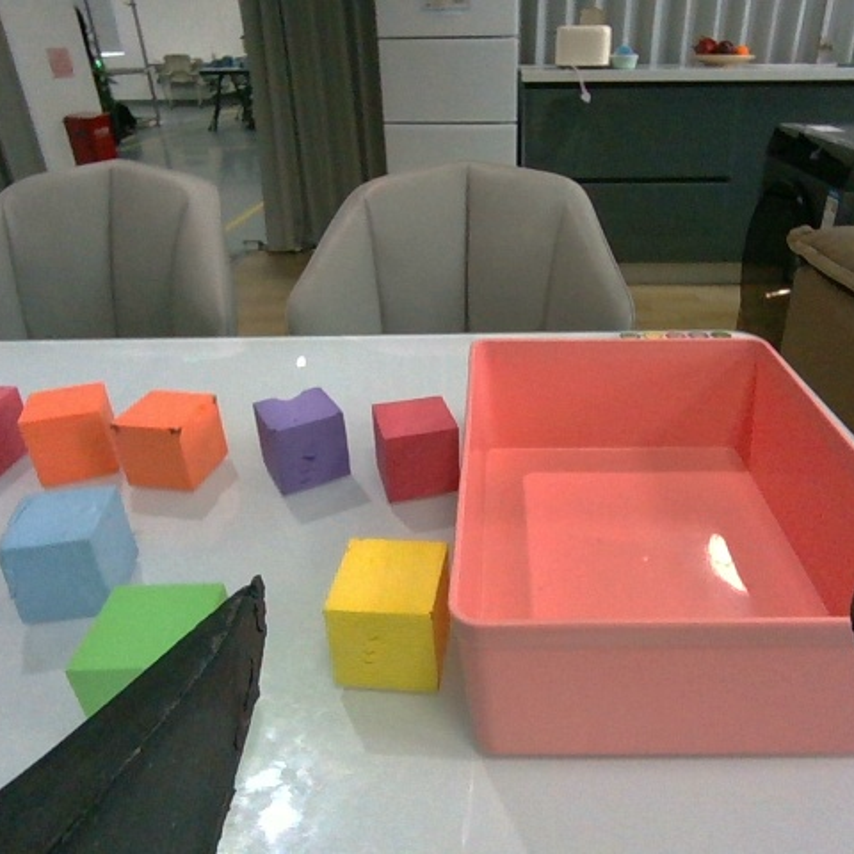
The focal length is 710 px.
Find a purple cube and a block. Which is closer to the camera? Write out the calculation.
Purple cube: pixel (303, 440), depth ≈ 56.6 cm
Block: pixel (386, 604), depth ≈ 38.1 cm
Comparison: 38.1 < 56.6
Answer: block
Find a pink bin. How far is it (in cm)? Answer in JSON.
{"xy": [671, 525], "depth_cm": 53.8}
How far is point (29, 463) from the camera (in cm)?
63.1
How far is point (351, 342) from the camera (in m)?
0.860
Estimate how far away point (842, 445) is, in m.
0.449
